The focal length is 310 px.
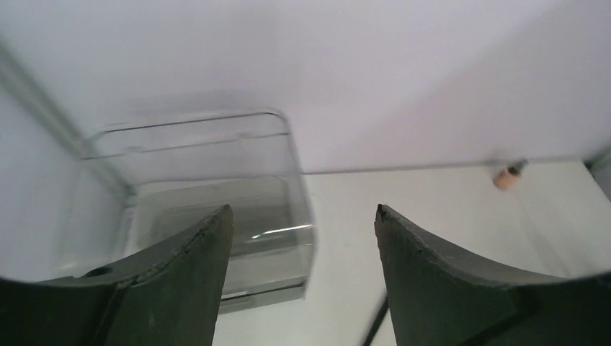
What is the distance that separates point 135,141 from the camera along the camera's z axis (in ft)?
1.945

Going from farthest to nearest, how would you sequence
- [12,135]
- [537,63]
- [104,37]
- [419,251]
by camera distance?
[537,63], [12,135], [104,37], [419,251]

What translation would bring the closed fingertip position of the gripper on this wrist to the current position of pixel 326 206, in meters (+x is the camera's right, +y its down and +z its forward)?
(0.044, 0.055, 0.546)

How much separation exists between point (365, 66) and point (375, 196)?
1.050ft

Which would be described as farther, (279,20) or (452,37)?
(452,37)

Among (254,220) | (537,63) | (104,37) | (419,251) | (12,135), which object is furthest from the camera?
(254,220)

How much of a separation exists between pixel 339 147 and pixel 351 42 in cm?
25.0

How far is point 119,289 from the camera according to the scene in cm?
5.9

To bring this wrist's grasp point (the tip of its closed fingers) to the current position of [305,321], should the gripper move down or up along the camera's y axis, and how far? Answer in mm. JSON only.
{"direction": "down", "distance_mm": 251}

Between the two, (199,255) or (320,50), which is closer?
(199,255)

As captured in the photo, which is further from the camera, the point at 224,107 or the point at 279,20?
the point at 224,107

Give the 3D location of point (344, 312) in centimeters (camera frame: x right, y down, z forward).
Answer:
(7.0, 25.8, 57.7)

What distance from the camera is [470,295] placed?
0.206ft

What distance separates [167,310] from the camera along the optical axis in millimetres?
79

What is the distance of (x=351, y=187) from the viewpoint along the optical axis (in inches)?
28.55

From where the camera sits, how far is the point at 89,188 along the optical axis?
625 mm

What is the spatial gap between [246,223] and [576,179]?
822 millimetres

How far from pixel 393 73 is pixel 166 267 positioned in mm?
505

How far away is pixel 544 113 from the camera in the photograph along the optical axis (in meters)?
0.637

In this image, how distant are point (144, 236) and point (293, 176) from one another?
1.121ft

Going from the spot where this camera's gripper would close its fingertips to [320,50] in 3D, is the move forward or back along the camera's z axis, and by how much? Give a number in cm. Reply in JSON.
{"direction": "forward", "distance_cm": 31.3}

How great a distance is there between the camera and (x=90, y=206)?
622 mm

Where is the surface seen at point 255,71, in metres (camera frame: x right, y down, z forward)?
(-0.081, -0.161, 0.483)

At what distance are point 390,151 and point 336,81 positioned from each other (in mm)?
251

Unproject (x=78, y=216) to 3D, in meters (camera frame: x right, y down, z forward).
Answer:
(-0.437, 0.081, 0.586)

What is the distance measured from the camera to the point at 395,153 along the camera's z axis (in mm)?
705

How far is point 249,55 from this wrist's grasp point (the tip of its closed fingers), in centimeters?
37.5
